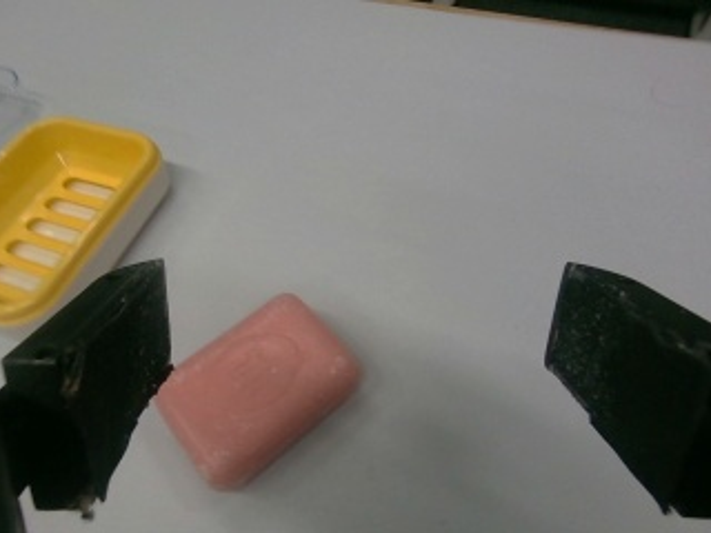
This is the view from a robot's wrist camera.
[request] Measure the width of the pink soap bar from the image. I need it in inches.
[reply] Approx. 3 in.
